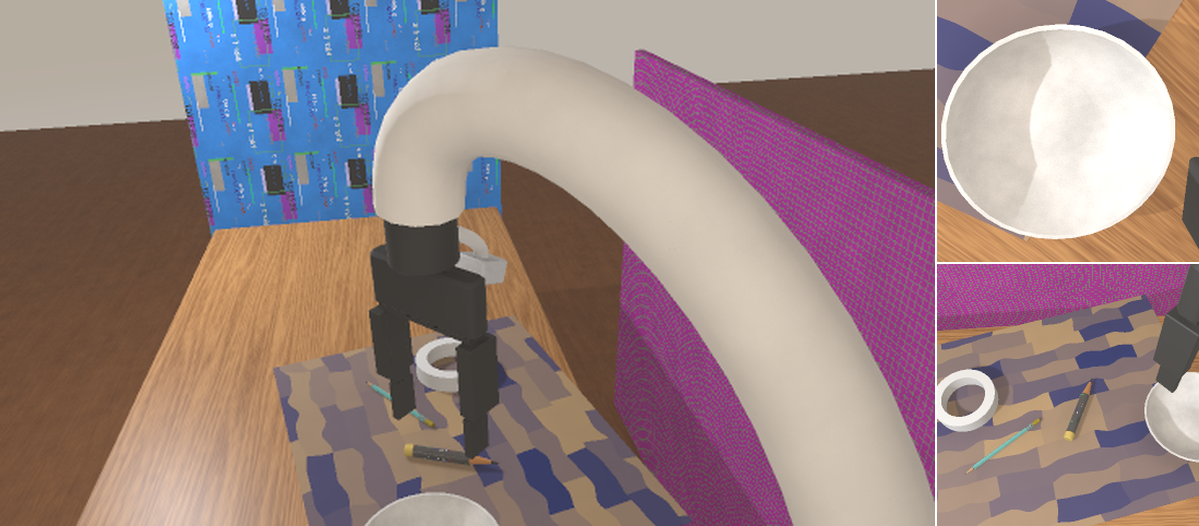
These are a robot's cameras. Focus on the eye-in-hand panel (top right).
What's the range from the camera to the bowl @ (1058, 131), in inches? Close to 12.3 inches.
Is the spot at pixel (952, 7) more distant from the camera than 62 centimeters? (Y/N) N
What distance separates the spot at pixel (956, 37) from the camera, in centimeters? 28.0 centimeters, roughly.
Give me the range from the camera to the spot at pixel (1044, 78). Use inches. About 11.6 inches.
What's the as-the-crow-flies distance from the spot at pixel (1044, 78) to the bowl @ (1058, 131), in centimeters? I'd say 4.2 centimeters.
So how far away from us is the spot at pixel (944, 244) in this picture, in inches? Maybe 13.7 inches.
